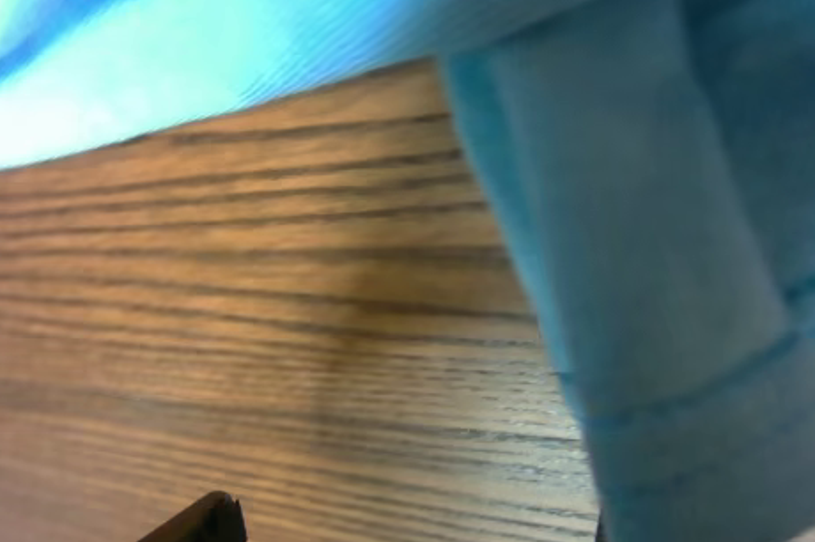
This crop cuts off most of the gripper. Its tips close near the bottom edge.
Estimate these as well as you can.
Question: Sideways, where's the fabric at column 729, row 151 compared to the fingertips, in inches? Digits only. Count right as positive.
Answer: 1.5

